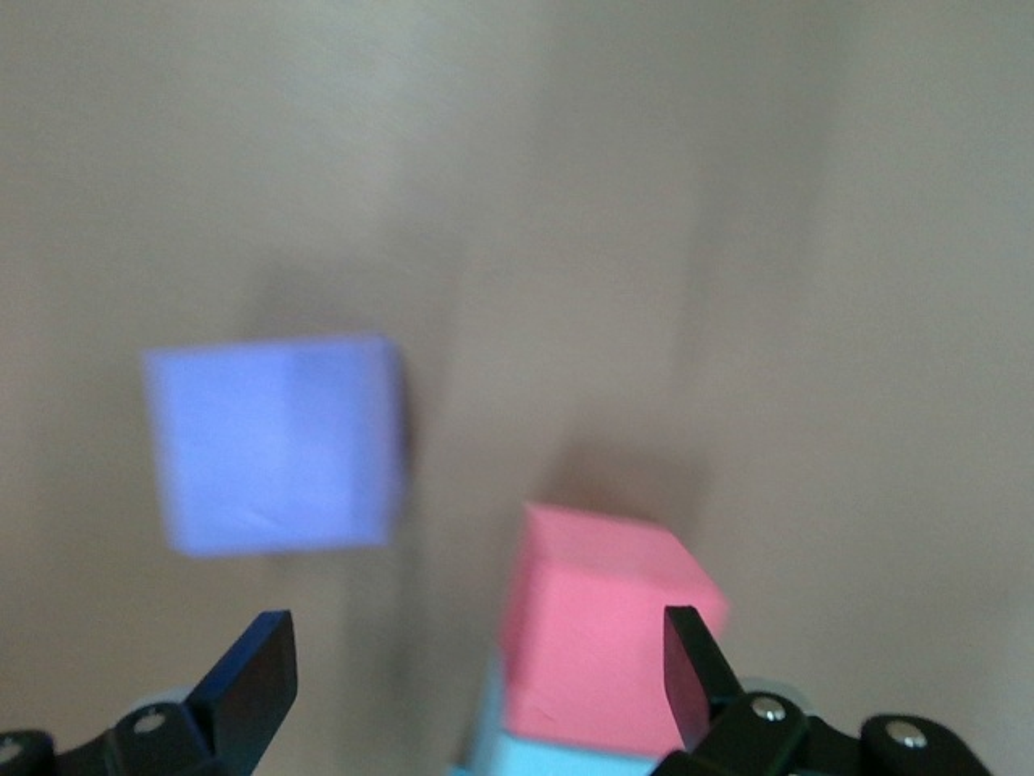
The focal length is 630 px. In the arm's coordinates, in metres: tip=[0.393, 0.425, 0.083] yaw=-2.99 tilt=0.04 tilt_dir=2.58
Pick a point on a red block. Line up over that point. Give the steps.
Red block: at (598, 577)
Going straight down, the gripper lands at: (484, 509)
Offset right in the image: about 0.035 m
Offset up in the image: about -0.001 m
Image right, in the arm's axes = (cos(yaw), sin(yaw)) = (cos(-2.99), sin(-2.99)) = (-0.989, -0.151)
Image up, in the arm's axes = (-sin(yaw), cos(yaw)) = (0.151, -0.989)
Move = offset right * image right + offset up * image up = 0.035 * (-0.989, -0.151) + (-0.001) * (0.151, -0.989) = (-0.035, -0.004) m
Goal = tip + move = (0.393, 0.425) + (-0.035, -0.004) = (0.358, 0.421) m
Length of the move = sqrt((-0.035)^2 + (-0.004)^2) = 0.035 m
Lined up before moving (within 0.02 m)? 0.035 >= 0.02, so no
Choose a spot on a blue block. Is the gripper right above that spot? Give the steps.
Blue block: at (281, 437)
Going straight down, the gripper lands at: (484, 509)
Offset right in the image: about -0.056 m
Offset up in the image: about 0.045 m
Image right, in the arm's axes = (cos(yaw), sin(yaw)) = (cos(-2.99), sin(-2.99)) = (-0.989, -0.151)
Image up, in the arm's axes = (-sin(yaw), cos(yaw)) = (0.151, -0.989)
Move = offset right * image right + offset up * image up = -0.056 * (-0.989, -0.151) + 0.045 * (0.151, -0.989) = (0.062, -0.036) m
Goal = tip + move = (0.393, 0.425) + (0.062, -0.036) = (0.455, 0.389) m
Length of the move = sqrt(0.062^2 + (-0.036)^2) = 0.072 m
Lined up (within 0.02 m)? 0.072 >= 0.02, so no
